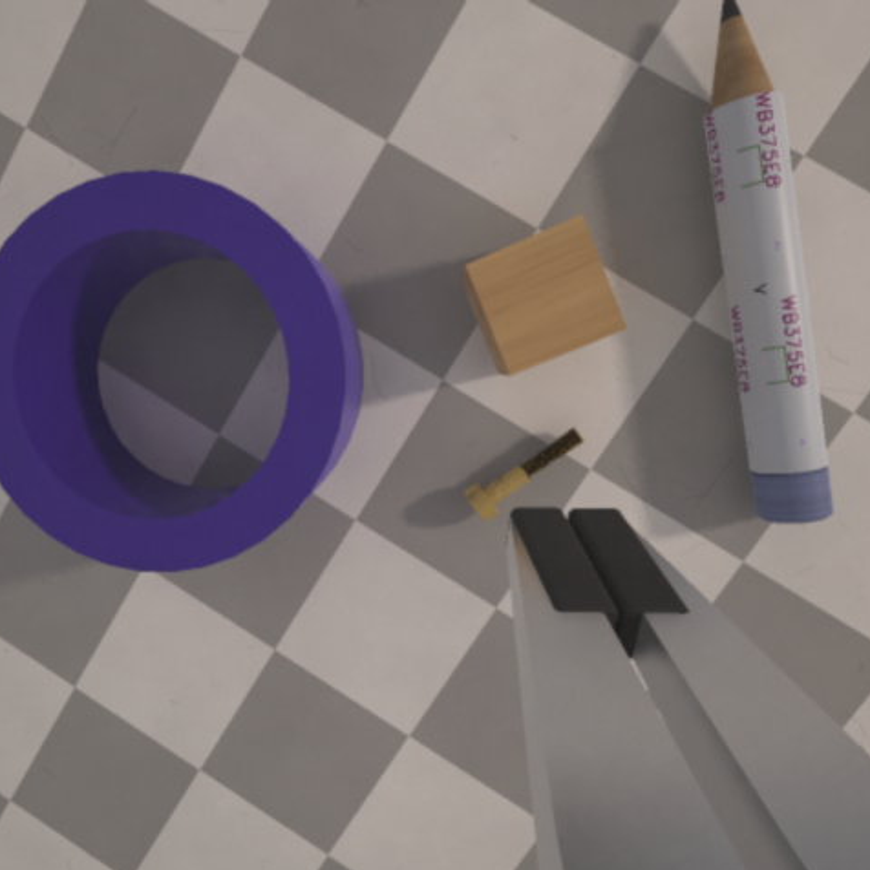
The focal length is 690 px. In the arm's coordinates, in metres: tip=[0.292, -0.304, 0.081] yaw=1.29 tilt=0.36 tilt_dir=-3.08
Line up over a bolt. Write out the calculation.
Bolt: pixel (519, 476)
Where the gripper would land: (505, 459)
Offset right in the image ≈ 0.004 m
Offset up in the image ≈ -0.003 m
Image right, in the arm's axes = (cos(yaw), sin(yaw)) = (cos(1.29), sin(1.29)) = (0.277, 0.961)
Image up, in the arm's axes = (-sin(yaw), cos(yaw)) = (-0.961, 0.277)
Move = offset right × image right + offset up × image up = 0.004 × (0.277, 0.961) + (-0.003) × (-0.961, 0.277) = (0.004, 0.003) m
Goal = tip + move = (0.292, -0.304) + (0.004, 0.003) = (0.296, -0.301) m
Distance to move = √(0.004² + 0.003²) = 0.005 m
Lined up already (within 0.02 m)? 0.005 < 0.02, so yes
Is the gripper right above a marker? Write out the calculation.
Marker: pixel (764, 282)
Where the gripper would land: (505, 459)
Offset right in the image ≈ 0.065 m
Offset up in the image ≈ 0.053 m
Image right, in the arm's axes = (cos(yaw), sin(yaw)) = (cos(1.29), sin(1.29)) = (0.277, 0.961)
Image up, in the arm's axes = (-sin(yaw), cos(yaw)) = (-0.961, 0.277)
Move = offset right × image right + offset up × image up = 0.065 × (0.277, 0.961) + 0.053 × (-0.961, 0.277) = (-0.033, 0.077) m
Goal = tip + move = (0.292, -0.304) + (-0.033, 0.077) = (0.259, -0.227) m
Distance to move = √((-0.033)² + 0.077²) = 0.084 m
Lined up (within 0.02 m)? 0.084 ≥ 0.02, so no
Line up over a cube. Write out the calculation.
Cube: pixel (541, 297)
Where the gripper would land: (505, 459)
Offset right in the image ≈ 0.005 m
Offset up in the image ≈ 0.048 m
Image right, in the arm's axes = (cos(yaw), sin(yaw)) = (cos(1.29), sin(1.29)) = (0.277, 0.961)
Image up, in the arm's axes = (-sin(yaw), cos(yaw)) = (-0.961, 0.277)
Move = offset right × image right + offset up × image up = 0.005 × (0.277, 0.961) + 0.048 × (-0.961, 0.277) = (-0.045, 0.018) m
Goal = tip + move = (0.292, -0.304) + (-0.045, 0.018) = (0.247, -0.286) m
Distance to move = √((-0.045)² + 0.018²) = 0.048 m
Lined up already (within 0.02 m)? 0.048 ≥ 0.02, so no
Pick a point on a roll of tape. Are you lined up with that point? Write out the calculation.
Roll of tape: pixel (55, 370)
Where the gripper would land: (505, 459)
Offset right in the image ≈ -0.136 m
Offset up in the image ≈ 0.027 m
Image right, in the arm's axes = (cos(yaw), sin(yaw)) = (cos(1.29), sin(1.29)) = (0.277, 0.961)
Image up, in the arm's axes = (-sin(yaw), cos(yaw)) = (-0.961, 0.277)
Move = offset right × image right + offset up × image up = -0.136 × (0.277, 0.961) + 0.027 × (-0.961, 0.277) = (-0.064, -0.123) m
Goal = tip + move = (0.292, -0.304) + (-0.064, -0.123) = (0.228, -0.427) m
Distance to move = √((-0.064)² + (-0.123)²) = 0.139 m
Lined up (within 0.02 m)? 0.139 ≥ 0.02, so no
